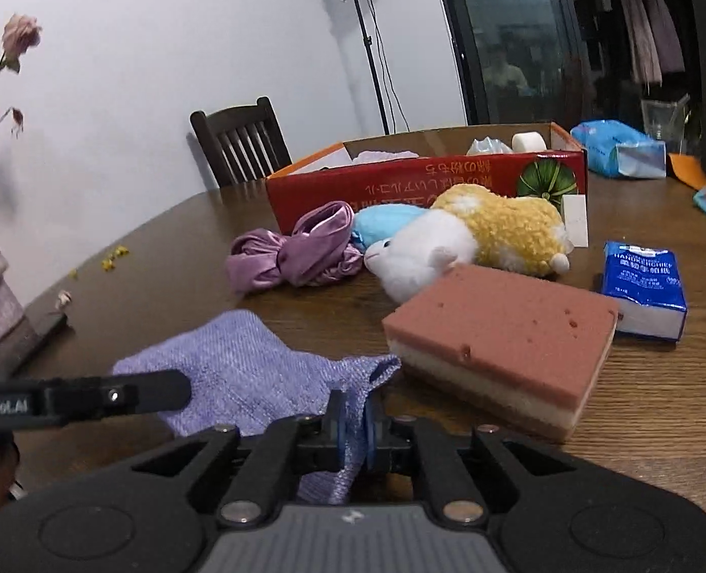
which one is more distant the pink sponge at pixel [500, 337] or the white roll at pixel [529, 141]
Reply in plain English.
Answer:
Of the two, the pink sponge at pixel [500, 337] and the white roll at pixel [529, 141], the farther is the white roll.
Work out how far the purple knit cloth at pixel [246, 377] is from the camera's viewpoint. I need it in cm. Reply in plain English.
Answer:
Looking through the camera, the purple knit cloth at pixel [246, 377] is about 16.7 centimeters away.
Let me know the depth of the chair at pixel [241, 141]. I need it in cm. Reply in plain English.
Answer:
The chair at pixel [241, 141] sits 109.8 centimeters from the camera.
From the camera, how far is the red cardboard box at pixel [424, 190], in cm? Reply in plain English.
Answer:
From the lens, the red cardboard box at pixel [424, 190] is about 34.1 centimeters away.
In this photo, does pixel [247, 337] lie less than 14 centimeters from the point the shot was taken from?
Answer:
No.
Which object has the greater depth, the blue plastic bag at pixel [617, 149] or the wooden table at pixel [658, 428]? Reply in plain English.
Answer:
In terms of distance to the camera, between the blue plastic bag at pixel [617, 149] and the wooden table at pixel [658, 428] the larger belongs to the blue plastic bag.
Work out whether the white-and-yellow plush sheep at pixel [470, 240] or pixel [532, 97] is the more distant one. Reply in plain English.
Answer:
Out of the white-and-yellow plush sheep at pixel [470, 240] and pixel [532, 97], the one further from the camera is pixel [532, 97].
